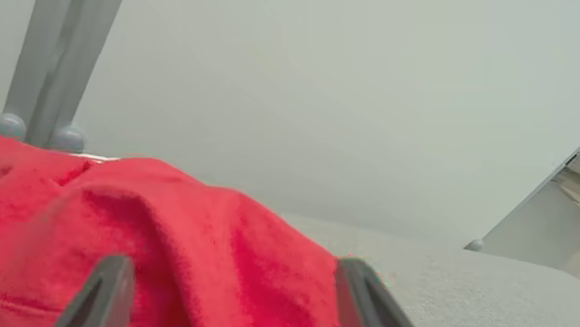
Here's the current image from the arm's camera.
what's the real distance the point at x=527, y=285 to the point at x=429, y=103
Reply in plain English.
The real-world distance between the point at x=527, y=285 and the point at x=429, y=103 is approximately 30.8 cm.
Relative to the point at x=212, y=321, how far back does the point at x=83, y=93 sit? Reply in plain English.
With the point at x=212, y=321 set to zero depth, the point at x=83, y=93 sits at 45.5 cm.
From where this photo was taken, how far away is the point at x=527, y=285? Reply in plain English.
The camera is separated from the point at x=527, y=285 by 71.5 cm.
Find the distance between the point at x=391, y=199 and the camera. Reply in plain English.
The point at x=391, y=199 sits 97.9 cm from the camera.
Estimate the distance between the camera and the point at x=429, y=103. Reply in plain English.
Measured from the camera, the point at x=429, y=103 is 85.5 cm away.
